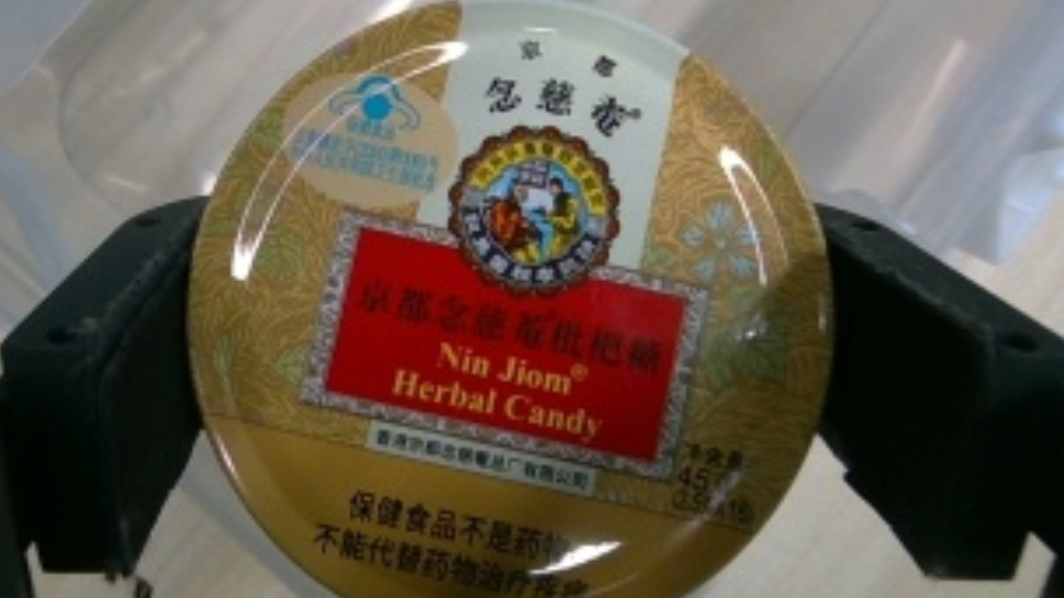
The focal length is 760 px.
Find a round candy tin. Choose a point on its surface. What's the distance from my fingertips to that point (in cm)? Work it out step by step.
Where the fingertips would meet: at (492, 246), depth ≈ 11.4 cm
Round candy tin: at (512, 274), depth ≈ 7.9 cm
Forward = object depth − fingertip depth = 7.9 − 11.4 = -3.5 cm
Right of the fingertips ≈ -0.1 cm
Down from the fingertips ≈ 0.1 cm
Straight-line distance = √(forward² + right² + down²) = √((-3.5)² + (-0.1)² + 0.1²) = 3.5 cm
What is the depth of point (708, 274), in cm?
7.9
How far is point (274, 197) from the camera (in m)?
0.080
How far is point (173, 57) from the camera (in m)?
0.223
